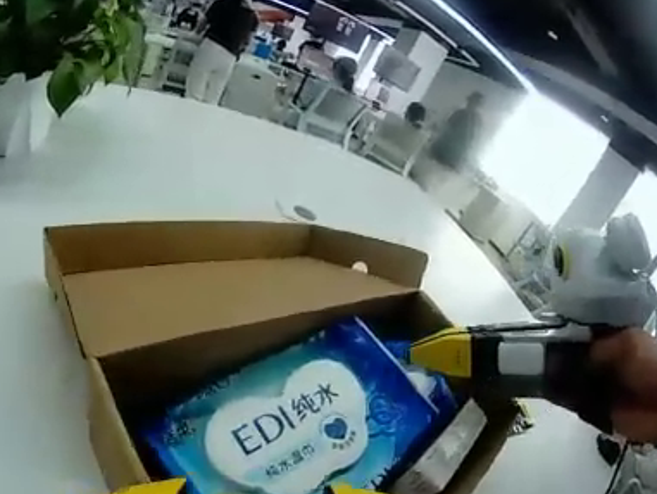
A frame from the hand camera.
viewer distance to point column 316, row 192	70 centimetres
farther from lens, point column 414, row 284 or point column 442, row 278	point column 442, row 278
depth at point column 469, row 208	448 centimetres
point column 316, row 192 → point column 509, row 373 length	54 centimetres
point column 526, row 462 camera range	37 centimetres
